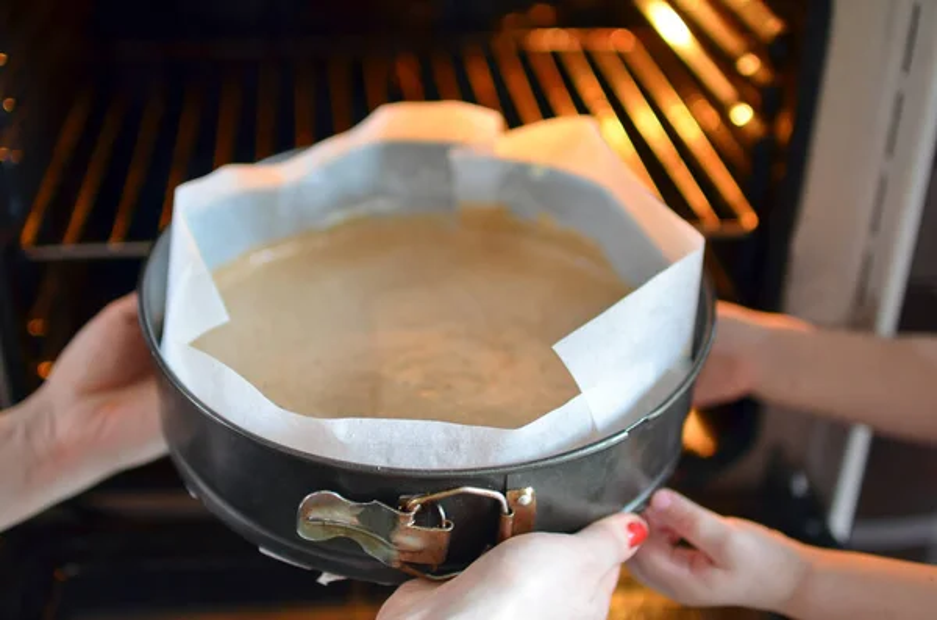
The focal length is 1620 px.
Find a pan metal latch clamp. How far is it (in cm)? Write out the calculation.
Position in the image: (403, 525)
Edge pixels: (297, 528), (534, 519)
Apparent size = √((534 - 297)² + (528 - 519)²) = 237 px
Physical size ≈ 8.5 cm
Depth = focal length · physical size / apparent size = 1620 · 8.5 / 237 = 58.1 cm
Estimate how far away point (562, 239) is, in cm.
76.5
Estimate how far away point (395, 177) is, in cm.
77.9
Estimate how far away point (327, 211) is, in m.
0.774
